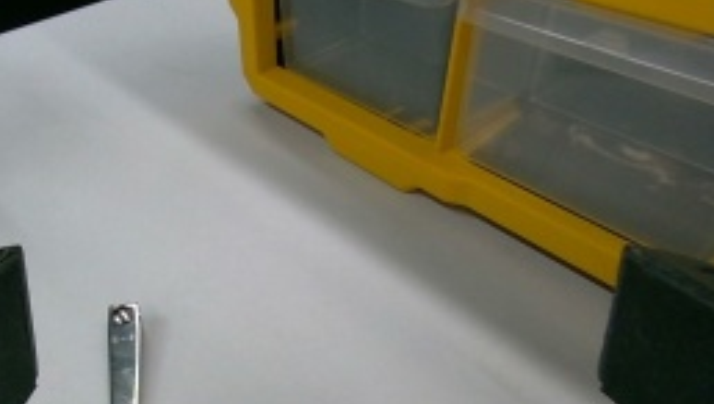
Between the spot at pixel 363,397 and the spot at pixel 502,125, which is nearer the lens? Answer in a sentence.

It's the spot at pixel 363,397.

Between the spot at pixel 684,300 and the spot at pixel 493,358, which is nearer the lens? Answer in a sentence.

It's the spot at pixel 684,300.

Between the spot at pixel 250,51 and the spot at pixel 275,358, which is nearer the lens? Answer in a sentence.

It's the spot at pixel 275,358.

